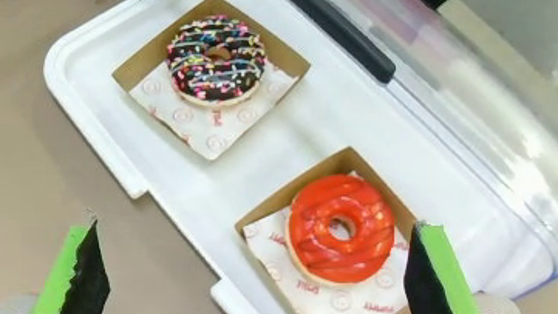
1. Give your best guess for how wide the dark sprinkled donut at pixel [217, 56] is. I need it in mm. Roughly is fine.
Roughly 91 millimetres.
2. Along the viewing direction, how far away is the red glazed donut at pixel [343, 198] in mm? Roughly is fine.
The depth is 451 millimetres.
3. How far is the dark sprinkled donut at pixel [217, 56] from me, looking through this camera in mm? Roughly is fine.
Roughly 520 millimetres.
